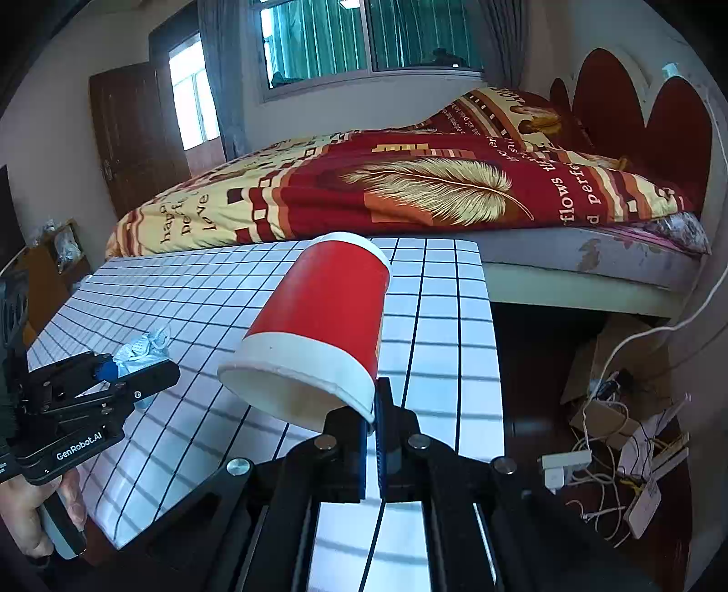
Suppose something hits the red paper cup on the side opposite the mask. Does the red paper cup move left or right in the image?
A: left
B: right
A
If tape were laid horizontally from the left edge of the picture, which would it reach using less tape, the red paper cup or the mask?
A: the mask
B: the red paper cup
A
